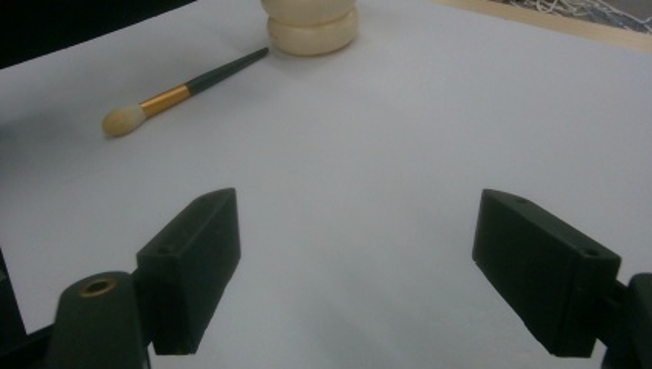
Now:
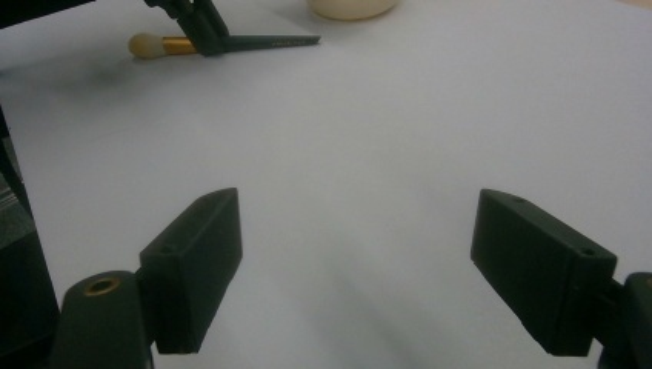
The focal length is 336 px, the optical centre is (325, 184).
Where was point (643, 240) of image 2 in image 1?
hidden
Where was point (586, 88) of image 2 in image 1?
[526, 105]
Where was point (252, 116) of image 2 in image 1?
[225, 146]
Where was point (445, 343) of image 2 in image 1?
[408, 344]
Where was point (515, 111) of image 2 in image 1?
[466, 129]
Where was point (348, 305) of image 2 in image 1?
[318, 316]
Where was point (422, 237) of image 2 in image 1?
[384, 248]
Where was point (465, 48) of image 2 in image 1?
[419, 74]
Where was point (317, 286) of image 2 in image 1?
[289, 301]
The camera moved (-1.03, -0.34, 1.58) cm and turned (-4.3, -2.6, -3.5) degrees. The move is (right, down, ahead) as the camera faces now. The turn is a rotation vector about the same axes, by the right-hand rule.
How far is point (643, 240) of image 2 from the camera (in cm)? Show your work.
Same point in image 1: hidden, so can't triangulate
Estimated depth ≈ 16.8 cm
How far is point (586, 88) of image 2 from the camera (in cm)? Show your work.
Same point in image 1: (526, 105)
Lens distortion: small
Corrected for the turn = (526, 105) rotated by (4.3, 2.6, 3.5) degrees = (557, 89)
Shift in x = 557 - 586 = -29 px
Pixels from centre = 557 - 325 = 232 px
Depth = (focal length × move right - pixels from centre × move ahead) / shift = (336 × (-1.03) - 232 × 1.58) / (-29) = (-346.08 - 366.56) / (-29) = -712.64 / (-29) = 24.6 cm
